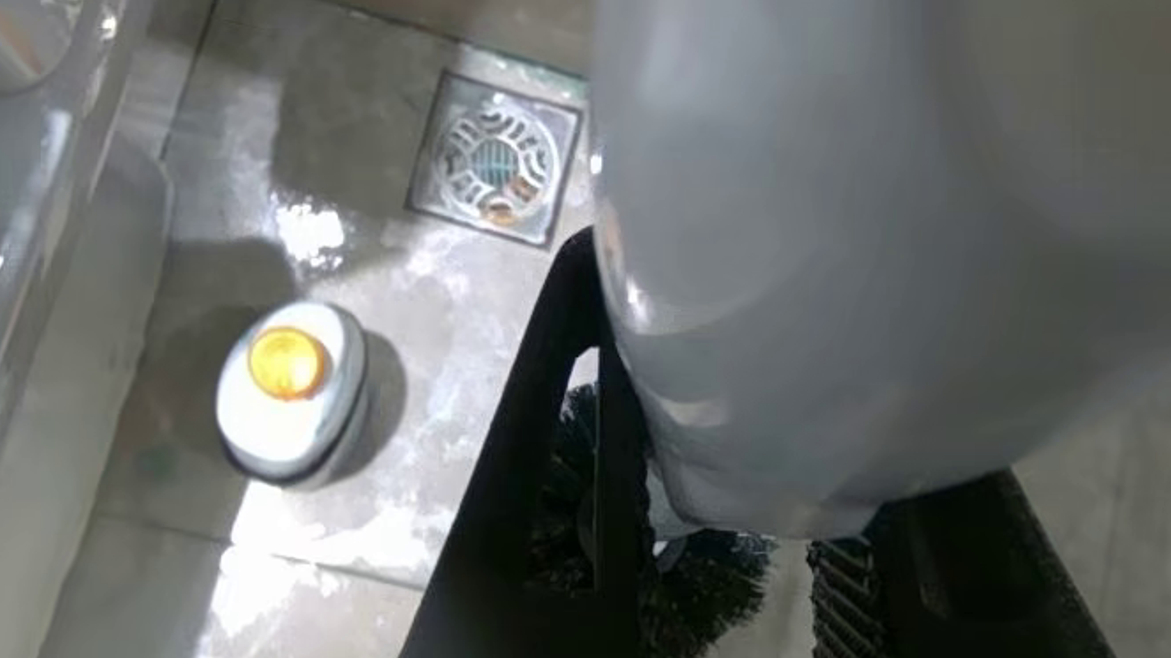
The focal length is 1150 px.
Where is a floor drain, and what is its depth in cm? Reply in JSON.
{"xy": [496, 158], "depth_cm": 77.7}
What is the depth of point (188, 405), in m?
0.705
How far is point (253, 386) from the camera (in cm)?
48.8
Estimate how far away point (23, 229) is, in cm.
29.7
